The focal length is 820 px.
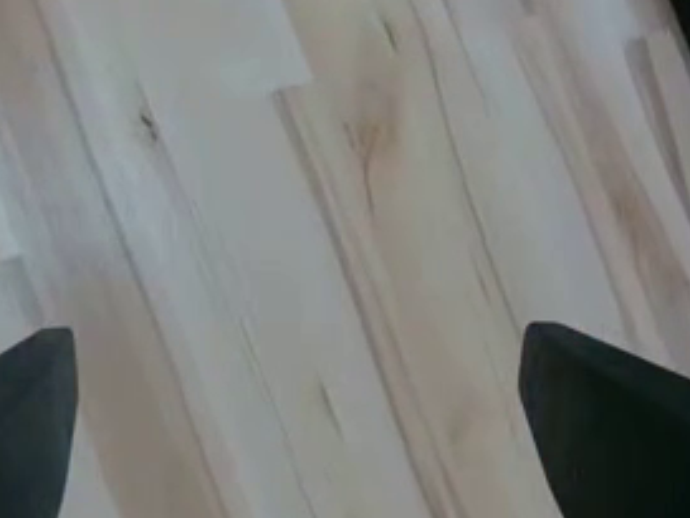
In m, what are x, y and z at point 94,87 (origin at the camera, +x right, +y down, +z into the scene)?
(-0.088, -0.060, 0.277)

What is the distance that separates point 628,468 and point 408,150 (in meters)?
0.264

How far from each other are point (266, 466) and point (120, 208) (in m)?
0.104

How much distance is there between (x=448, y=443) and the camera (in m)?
0.335

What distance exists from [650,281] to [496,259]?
9.2 cm

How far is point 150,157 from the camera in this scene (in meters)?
0.284

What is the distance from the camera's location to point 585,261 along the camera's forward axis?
38.8 centimetres

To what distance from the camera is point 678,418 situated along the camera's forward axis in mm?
82

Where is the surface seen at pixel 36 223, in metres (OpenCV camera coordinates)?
(-0.102, -0.011, 0.260)

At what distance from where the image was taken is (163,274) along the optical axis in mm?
281

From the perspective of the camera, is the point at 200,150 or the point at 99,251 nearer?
the point at 99,251

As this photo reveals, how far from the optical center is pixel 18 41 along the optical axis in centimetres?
26.4

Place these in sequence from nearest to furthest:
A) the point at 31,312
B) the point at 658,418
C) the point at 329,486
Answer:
the point at 658,418 < the point at 31,312 < the point at 329,486

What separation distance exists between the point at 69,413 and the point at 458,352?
0.258 m

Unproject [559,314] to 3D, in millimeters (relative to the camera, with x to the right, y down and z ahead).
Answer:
(91, 24, 376)

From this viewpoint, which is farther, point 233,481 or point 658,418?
point 233,481

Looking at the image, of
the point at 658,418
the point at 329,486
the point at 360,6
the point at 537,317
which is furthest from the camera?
the point at 537,317

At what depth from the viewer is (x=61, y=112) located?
0.883 ft

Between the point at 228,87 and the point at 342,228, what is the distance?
7.0cm

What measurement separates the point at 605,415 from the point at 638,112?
361mm

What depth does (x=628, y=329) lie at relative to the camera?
0.396 m

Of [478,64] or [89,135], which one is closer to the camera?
[89,135]

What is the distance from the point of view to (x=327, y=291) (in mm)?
315
